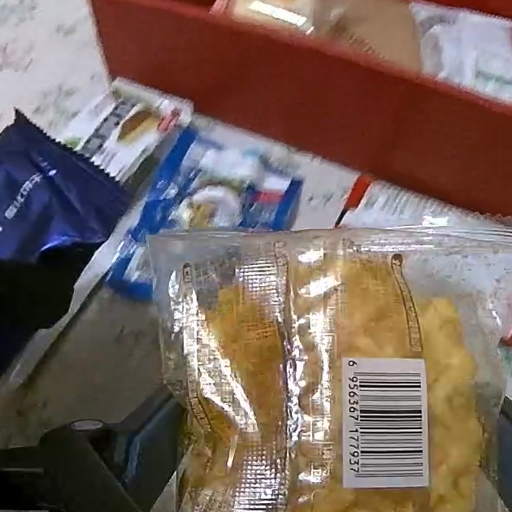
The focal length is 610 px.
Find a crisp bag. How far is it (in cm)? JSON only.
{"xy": [336, 376], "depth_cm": 11.5}
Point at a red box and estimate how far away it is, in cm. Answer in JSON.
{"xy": [323, 97], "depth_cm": 27.2}
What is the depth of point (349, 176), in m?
0.300
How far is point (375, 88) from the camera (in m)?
0.255
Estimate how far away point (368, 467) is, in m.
0.107
